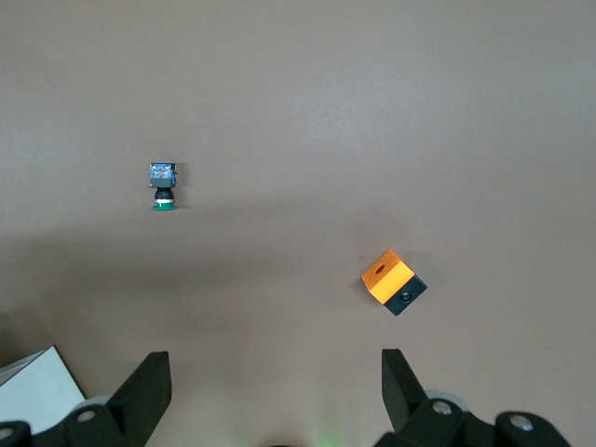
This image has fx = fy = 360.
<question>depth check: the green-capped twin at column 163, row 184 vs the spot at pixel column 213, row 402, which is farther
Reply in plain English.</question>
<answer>Checking the green-capped twin at column 163, row 184 against the spot at pixel column 213, row 402, the farther from the camera turns out to be the spot at pixel column 213, row 402.</answer>
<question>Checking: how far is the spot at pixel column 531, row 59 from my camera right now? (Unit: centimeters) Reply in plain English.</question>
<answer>In this image, the depth of the spot at pixel column 531, row 59 is roughly 58.1 centimeters.</answer>
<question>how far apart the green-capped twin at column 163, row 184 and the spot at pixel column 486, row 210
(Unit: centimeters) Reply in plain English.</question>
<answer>The real-world distance between the green-capped twin at column 163, row 184 and the spot at pixel column 486, row 210 is approximately 55.8 centimeters.</answer>
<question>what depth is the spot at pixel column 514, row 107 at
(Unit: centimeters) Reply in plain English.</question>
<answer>The range from the camera to the spot at pixel column 514, row 107 is 59.6 centimeters.</answer>
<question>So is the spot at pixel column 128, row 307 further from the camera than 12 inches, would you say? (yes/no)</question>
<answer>Yes.</answer>
